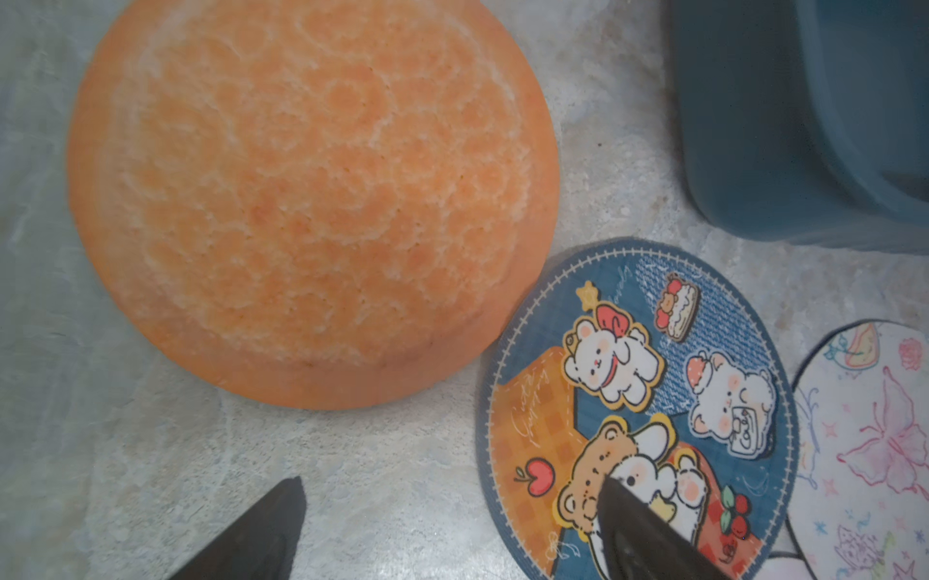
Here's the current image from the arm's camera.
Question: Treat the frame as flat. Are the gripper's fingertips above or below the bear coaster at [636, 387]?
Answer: Below

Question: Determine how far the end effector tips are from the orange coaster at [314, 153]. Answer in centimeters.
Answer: 13.2 centimeters

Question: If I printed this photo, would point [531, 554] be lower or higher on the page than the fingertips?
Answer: Lower

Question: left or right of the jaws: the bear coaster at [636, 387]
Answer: Right

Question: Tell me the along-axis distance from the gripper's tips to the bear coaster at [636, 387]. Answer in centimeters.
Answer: 6.6 centimeters

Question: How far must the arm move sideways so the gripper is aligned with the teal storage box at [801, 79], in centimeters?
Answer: Right 13.4 centimeters

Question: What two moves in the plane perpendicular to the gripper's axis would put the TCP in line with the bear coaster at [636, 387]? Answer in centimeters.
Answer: Right 9.3 centimeters and down 2.5 centimeters

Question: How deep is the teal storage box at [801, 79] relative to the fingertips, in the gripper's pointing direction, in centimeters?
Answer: 8.6 centimeters

